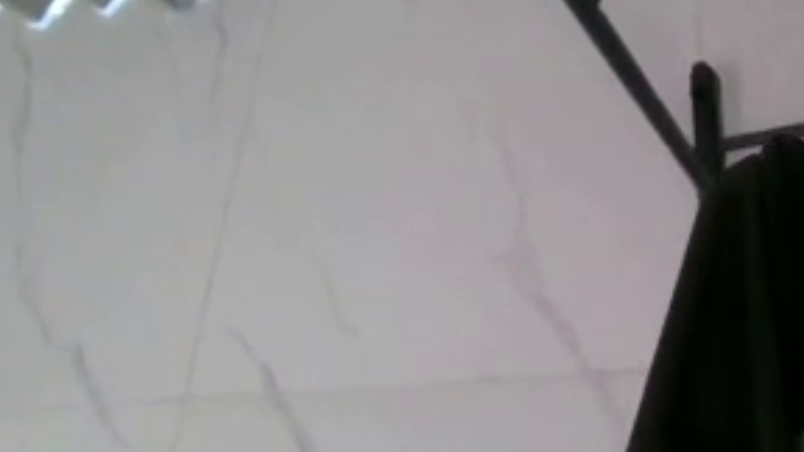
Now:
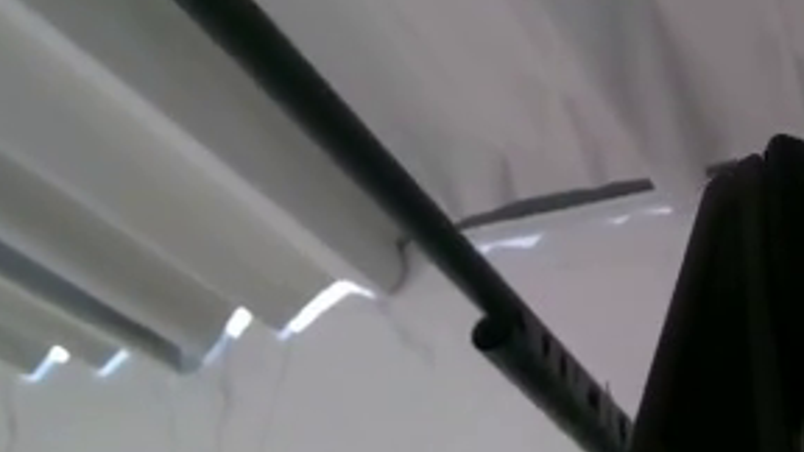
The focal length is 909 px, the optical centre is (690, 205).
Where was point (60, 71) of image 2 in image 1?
out of view
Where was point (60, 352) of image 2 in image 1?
out of view
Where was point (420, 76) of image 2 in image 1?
out of view
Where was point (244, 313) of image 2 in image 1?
out of view
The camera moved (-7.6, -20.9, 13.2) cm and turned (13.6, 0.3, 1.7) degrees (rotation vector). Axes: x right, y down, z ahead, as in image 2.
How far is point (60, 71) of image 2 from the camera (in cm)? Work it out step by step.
Same point in image 1: out of view, so can't triangulate
Depth ~ 110.4 cm
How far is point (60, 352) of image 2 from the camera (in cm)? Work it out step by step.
Same point in image 1: out of view, so can't triangulate
Depth ~ 161.7 cm
